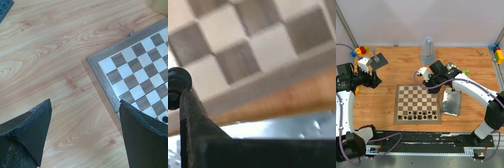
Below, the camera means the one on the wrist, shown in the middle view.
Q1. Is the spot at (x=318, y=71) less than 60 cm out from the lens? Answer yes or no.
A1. Yes

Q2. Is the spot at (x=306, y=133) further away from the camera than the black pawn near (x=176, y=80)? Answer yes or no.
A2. Yes

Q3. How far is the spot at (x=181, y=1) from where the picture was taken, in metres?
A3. 0.225 m

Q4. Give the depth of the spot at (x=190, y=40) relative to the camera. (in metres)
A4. 0.237 m

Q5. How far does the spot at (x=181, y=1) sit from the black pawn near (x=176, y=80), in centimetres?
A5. 10.4 cm

